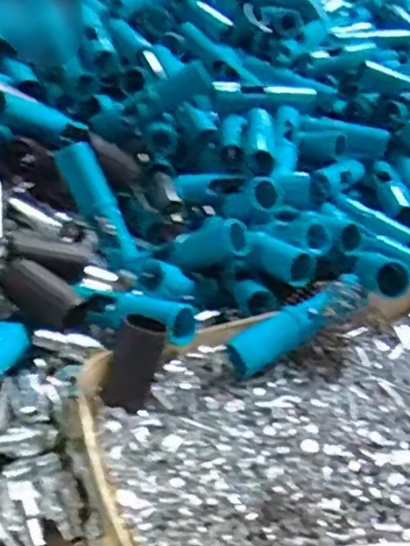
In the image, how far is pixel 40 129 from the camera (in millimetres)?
659

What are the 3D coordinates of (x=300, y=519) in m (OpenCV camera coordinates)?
(0.055, 0.141, 0.370)

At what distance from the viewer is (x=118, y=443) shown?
428mm

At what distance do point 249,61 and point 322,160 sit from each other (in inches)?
6.93

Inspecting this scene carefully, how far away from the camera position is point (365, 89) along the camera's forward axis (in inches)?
31.62

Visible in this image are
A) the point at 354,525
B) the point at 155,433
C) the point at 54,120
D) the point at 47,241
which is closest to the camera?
the point at 354,525

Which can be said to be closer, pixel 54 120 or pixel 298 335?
pixel 298 335

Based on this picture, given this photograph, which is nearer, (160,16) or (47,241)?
(47,241)

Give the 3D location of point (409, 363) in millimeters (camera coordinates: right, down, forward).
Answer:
(161, 71, 506)

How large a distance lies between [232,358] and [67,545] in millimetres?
167

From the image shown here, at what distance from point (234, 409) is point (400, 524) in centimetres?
14.0

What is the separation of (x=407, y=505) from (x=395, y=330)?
206mm

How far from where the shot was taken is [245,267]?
55.5cm

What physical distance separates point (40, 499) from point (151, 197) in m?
0.325

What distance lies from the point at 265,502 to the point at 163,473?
0.069 meters

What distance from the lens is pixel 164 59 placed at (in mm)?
741

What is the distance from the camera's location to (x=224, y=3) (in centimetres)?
83.5

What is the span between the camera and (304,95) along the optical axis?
0.750 metres

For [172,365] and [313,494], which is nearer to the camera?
[313,494]

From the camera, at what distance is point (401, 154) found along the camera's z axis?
76.2 centimetres

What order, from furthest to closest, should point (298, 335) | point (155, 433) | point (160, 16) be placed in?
1. point (160, 16)
2. point (298, 335)
3. point (155, 433)

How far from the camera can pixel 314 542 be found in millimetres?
357

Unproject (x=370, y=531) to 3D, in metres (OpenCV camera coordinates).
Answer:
(0.094, 0.149, 0.366)
